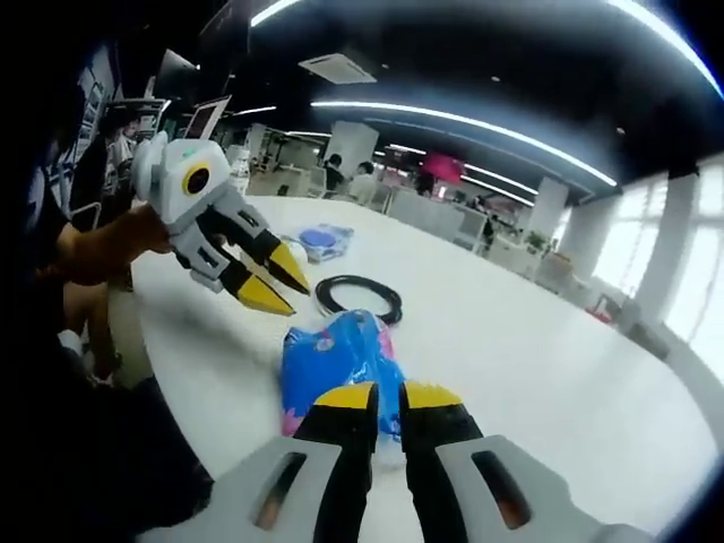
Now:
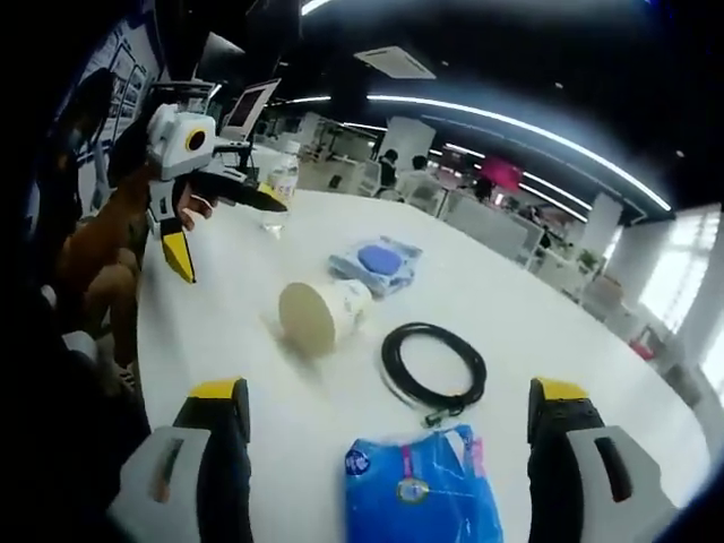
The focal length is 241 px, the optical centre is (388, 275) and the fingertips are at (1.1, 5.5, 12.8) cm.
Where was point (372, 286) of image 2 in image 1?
[309, 254]
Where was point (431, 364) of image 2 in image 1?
[356, 299]
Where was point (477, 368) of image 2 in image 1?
[394, 300]
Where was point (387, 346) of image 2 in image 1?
[320, 289]
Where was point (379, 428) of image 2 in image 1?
[308, 325]
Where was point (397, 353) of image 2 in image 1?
[328, 292]
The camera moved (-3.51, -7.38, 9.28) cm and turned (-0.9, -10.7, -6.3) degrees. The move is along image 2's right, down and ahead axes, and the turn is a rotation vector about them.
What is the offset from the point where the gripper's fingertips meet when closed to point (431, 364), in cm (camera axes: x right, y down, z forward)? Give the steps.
Same point in image 1: (356, 299)
Lens distortion: too large to triangulate
Depth by eye ≈ 26.8 cm
Right of the camera ≈ 5.1 cm
Down from the camera ≈ 10.6 cm
Offset = (right, down, depth) - fingertips = (5.1, 10.6, 26.8) - (1.1, 5.5, 12.8) = (4.0, 5.1, 14.0) cm
Is that point where the fingertips would close? no
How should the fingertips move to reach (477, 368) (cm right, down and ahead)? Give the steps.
Same point in image 1: (394, 300)
Lens distortion: too large to triangulate
Depth by eye ≈ 26.5 cm
Right of the camera ≈ 11.0 cm
Down from the camera ≈ 11.4 cm
Offset = (right, down, depth) - fingertips = (11.0, 11.4, 26.5) - (1.1, 5.5, 12.8) = (9.9, 5.9, 13.7) cm
Is that point where the fingertips would close? no
